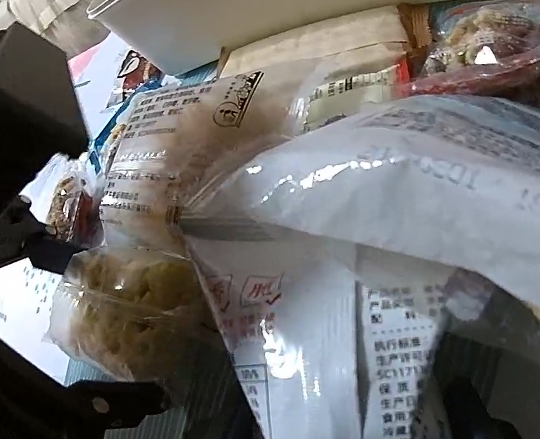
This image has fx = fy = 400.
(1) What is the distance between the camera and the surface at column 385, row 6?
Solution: 193 mm
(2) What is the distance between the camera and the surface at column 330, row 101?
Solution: 173 mm
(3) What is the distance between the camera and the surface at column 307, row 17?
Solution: 210 mm
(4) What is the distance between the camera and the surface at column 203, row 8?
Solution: 208 mm
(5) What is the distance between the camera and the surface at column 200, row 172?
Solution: 147 mm
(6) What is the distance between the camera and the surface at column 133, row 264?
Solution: 150 mm
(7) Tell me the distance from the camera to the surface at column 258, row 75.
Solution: 158 mm
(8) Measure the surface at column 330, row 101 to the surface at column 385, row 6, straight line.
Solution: 78 mm
